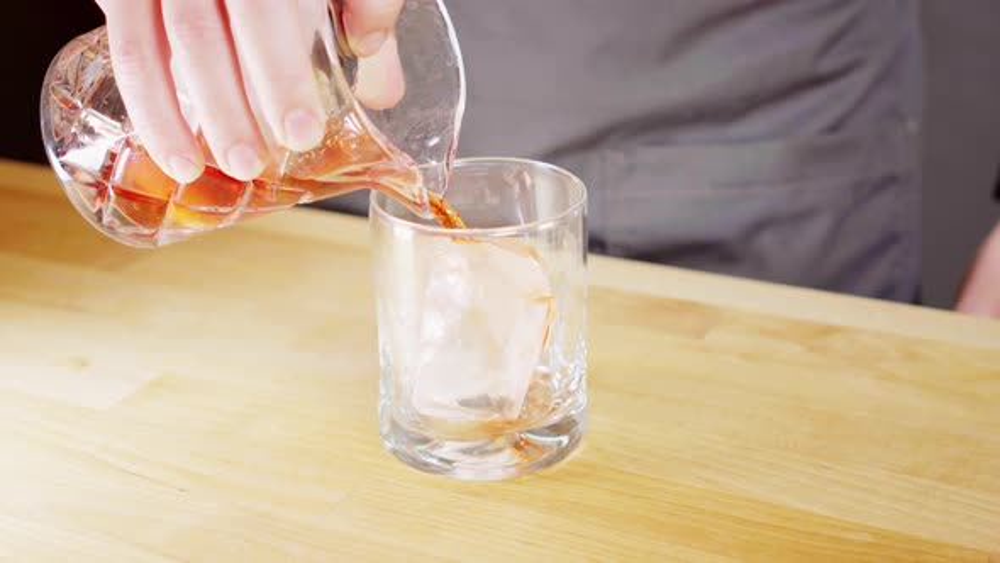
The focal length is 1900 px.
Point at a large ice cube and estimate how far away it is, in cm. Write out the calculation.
Location: (472, 328)
Edge pixels: (455, 419), (487, 241)
Size in pixels = √((487 - 455)² + (419 - 241)²) = 181 px
True size ≈ 6.8 cm
Distance from the camera = focal length × true size / size in pixels = 1900 × 6.8 / 181 = 71.4 cm
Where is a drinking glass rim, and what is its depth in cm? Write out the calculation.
Location: (492, 229)
Edge pixels: (370, 212), (585, 190)
Size in pixels = √((585 - 370)² + (212 - 190)²) = 216 px
True size ≈ 8.0 cm
Distance from the camera = focal length × true size / size in pixels = 1900 × 8.0 / 216 = 70.4 cm
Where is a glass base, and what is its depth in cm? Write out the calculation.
Location: (487, 451)
Edge pixels: (390, 451), (578, 443)
Size in pixels = √((578 - 390)² + (451 - 443)²) = 188 px
True size ≈ 7.3 cm
Distance from the camera = focal length × true size / size in pixels = 1900 × 7.3 / 188 = 73.8 cm
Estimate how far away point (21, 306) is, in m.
0.88
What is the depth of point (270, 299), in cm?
88.2
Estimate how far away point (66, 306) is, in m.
0.88
